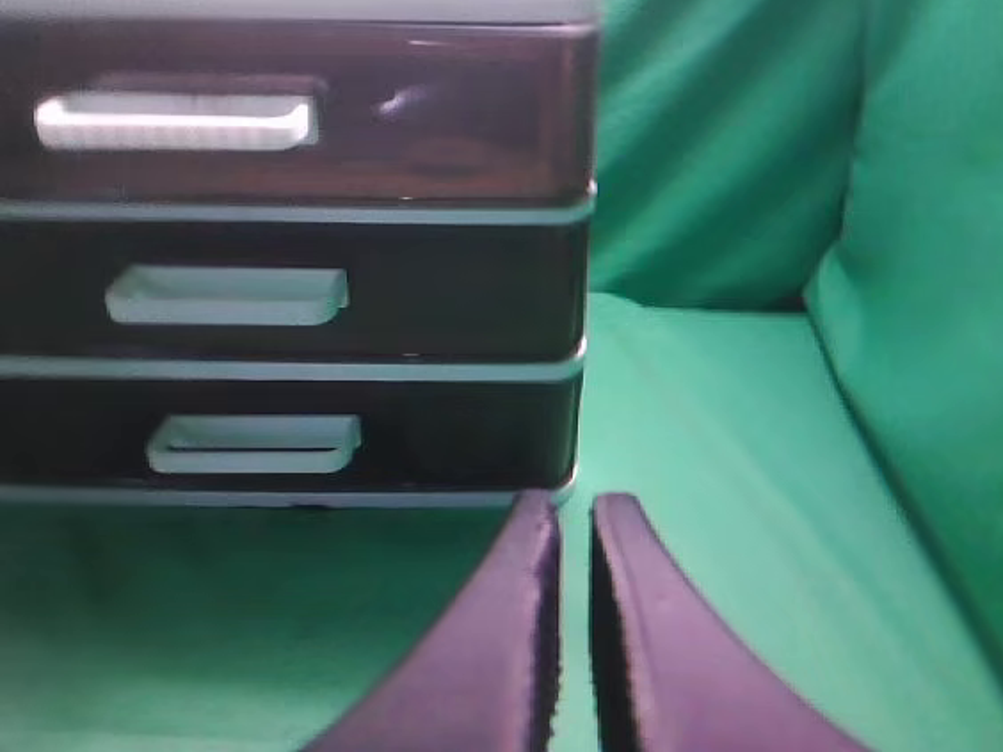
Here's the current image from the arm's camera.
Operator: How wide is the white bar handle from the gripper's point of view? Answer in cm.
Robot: Looks like 2.3 centimeters.
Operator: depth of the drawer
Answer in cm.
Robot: Estimated at 35.7 centimeters.
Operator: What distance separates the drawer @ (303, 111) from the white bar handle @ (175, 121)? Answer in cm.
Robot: Around 5.0 centimeters, point to point.
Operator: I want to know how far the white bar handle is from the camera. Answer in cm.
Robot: It's about 35.1 centimeters away.
